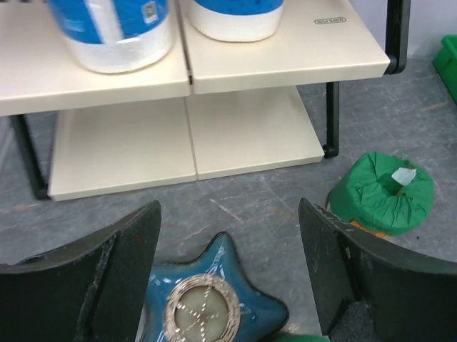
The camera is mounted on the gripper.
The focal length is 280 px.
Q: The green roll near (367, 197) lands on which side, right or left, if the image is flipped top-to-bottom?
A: right
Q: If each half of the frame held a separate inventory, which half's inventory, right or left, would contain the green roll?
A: right
